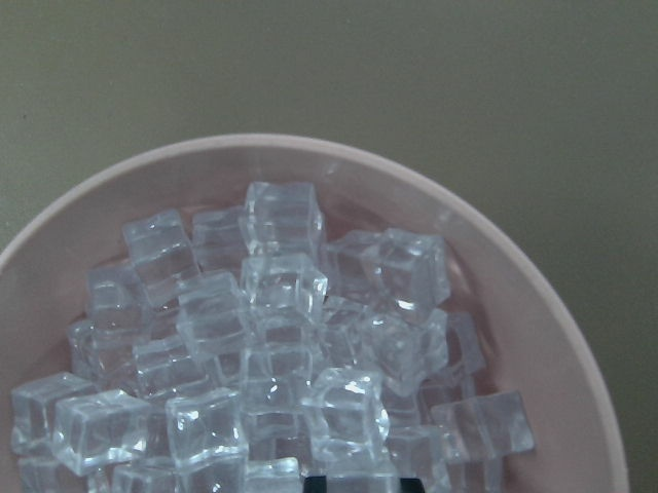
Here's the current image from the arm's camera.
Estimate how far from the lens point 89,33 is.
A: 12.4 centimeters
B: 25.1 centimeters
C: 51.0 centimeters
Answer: B
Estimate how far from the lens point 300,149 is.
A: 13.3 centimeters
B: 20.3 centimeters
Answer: A
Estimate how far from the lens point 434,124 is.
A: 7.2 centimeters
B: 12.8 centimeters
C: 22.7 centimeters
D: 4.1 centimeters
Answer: C
